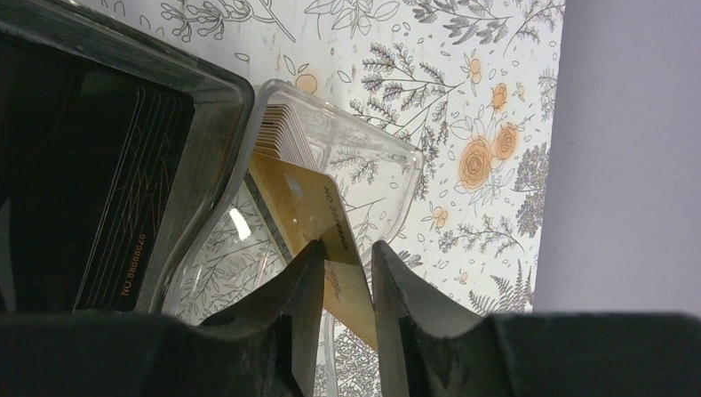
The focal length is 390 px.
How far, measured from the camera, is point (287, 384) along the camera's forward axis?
64 mm

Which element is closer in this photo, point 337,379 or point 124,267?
point 124,267

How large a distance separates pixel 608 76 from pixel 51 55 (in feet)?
1.25

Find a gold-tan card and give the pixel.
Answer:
[310, 206]

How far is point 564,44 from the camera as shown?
341 mm

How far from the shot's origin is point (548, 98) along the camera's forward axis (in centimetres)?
33.8

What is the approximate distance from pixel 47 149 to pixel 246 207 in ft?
0.27

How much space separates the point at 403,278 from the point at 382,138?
0.15m

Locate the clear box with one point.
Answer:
[341, 153]

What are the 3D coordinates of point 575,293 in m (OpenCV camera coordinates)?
(0.229, 0.096, 0.388)

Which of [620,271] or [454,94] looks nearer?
[454,94]

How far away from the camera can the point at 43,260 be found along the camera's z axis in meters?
0.14

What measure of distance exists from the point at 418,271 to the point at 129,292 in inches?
7.33

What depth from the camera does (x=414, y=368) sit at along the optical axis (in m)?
0.05

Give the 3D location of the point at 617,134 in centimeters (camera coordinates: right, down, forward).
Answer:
(23.1, -5.5, 33.0)

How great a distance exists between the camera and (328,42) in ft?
0.66

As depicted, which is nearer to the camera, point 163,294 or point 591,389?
point 591,389

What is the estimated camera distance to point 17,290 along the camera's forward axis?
0.454 ft

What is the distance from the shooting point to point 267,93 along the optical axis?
0.18 meters
